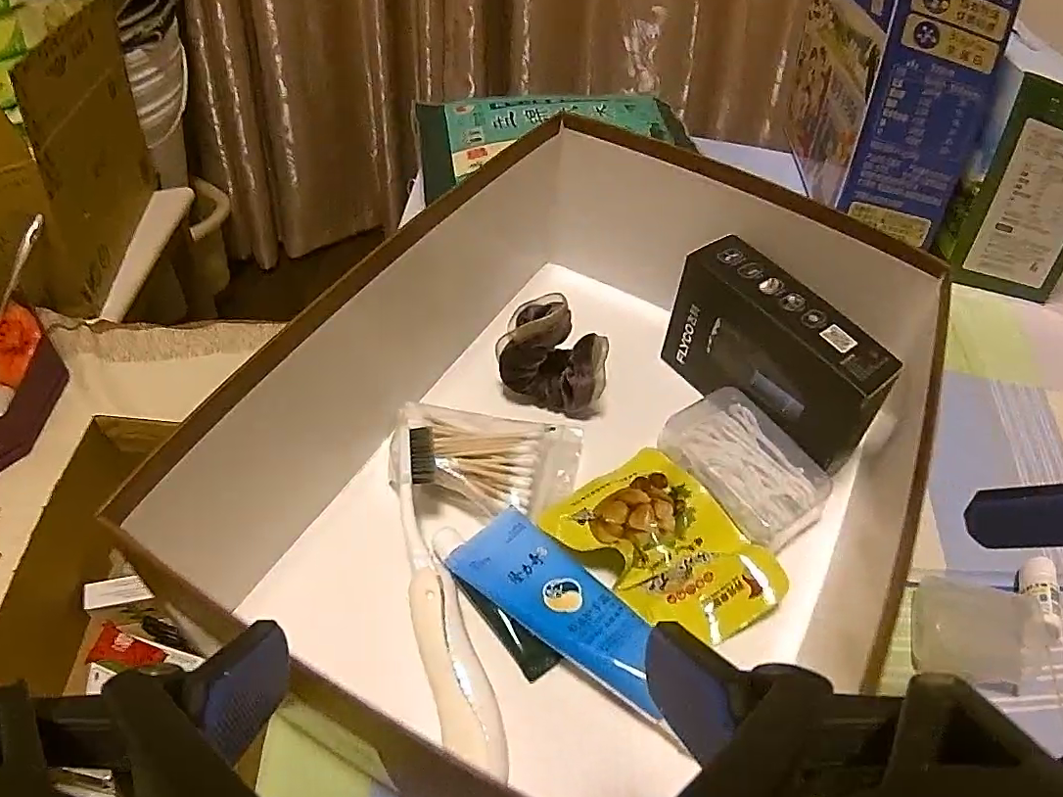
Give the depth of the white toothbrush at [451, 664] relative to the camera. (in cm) Around 31.2cm.
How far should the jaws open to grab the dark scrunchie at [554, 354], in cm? Around 5.8cm.
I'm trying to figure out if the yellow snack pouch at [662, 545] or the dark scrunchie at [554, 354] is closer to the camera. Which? The yellow snack pouch.
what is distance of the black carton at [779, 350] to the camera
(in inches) Around 13.5in.
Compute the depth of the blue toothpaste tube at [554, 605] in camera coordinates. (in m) Around 0.310m.
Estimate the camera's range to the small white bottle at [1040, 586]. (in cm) Around 30.5cm.
